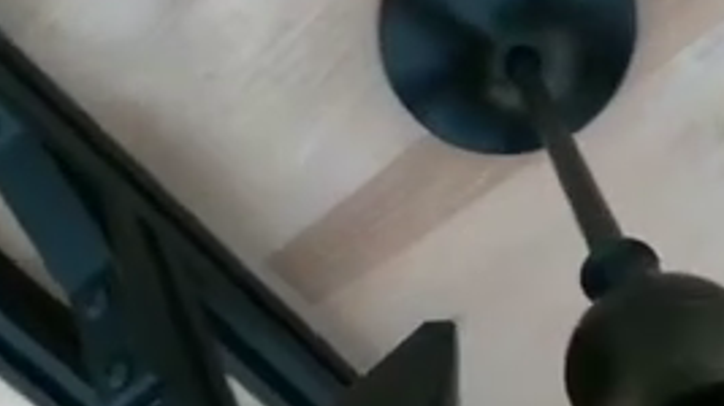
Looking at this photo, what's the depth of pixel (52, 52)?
26.0 centimetres
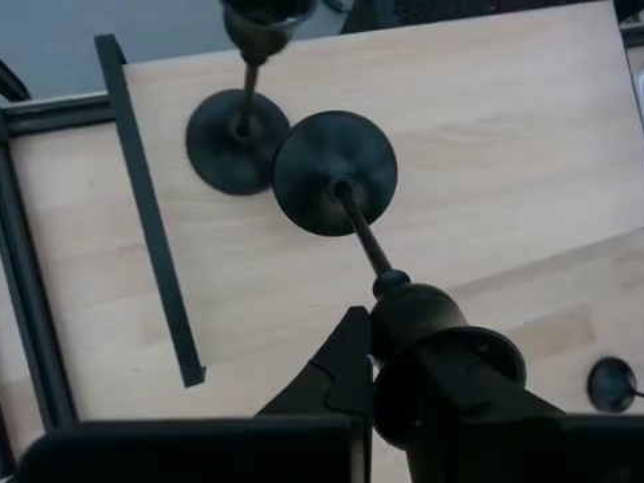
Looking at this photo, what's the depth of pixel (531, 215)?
33.3 centimetres
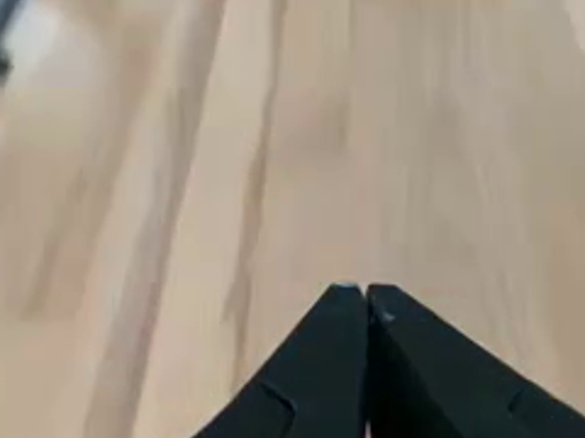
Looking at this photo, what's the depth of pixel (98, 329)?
40.7 centimetres
